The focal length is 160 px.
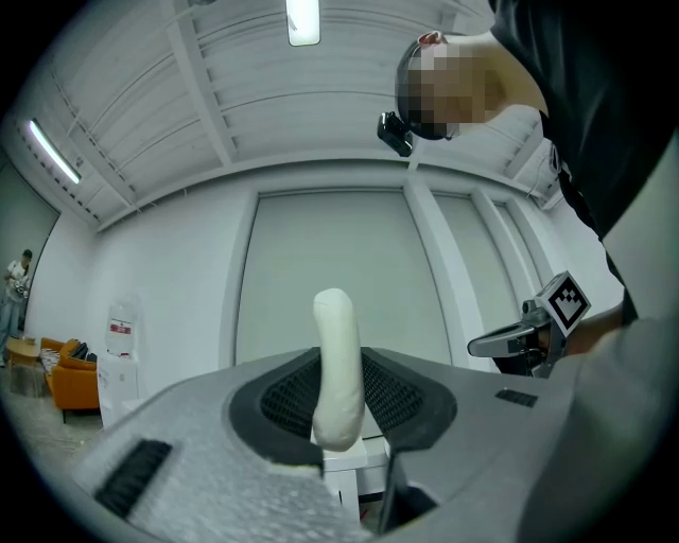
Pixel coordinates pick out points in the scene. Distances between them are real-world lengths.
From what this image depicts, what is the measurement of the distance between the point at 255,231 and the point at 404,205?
155.5cm

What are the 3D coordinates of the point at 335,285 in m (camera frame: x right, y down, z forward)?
(-0.029, 0.112, 1.197)

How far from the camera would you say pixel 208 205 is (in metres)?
1.331

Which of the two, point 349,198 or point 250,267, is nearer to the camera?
point 250,267

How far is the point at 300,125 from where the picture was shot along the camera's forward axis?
1242mm

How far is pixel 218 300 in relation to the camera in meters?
0.936

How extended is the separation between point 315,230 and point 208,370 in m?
1.342

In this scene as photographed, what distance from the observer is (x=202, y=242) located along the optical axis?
1.136 metres

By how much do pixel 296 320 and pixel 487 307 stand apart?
5.439ft

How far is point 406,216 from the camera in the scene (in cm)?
152.6

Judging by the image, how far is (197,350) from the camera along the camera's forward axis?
79.1 centimetres

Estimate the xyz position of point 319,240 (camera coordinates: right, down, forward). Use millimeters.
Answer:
(-171, -267, 1363)

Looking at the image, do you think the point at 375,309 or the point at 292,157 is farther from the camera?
the point at 292,157

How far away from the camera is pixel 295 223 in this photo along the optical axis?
1.439 meters

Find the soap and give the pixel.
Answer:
(337,365)

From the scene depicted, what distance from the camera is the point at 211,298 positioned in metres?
0.941

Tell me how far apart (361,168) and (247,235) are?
4.396 ft

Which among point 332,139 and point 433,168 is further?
point 433,168
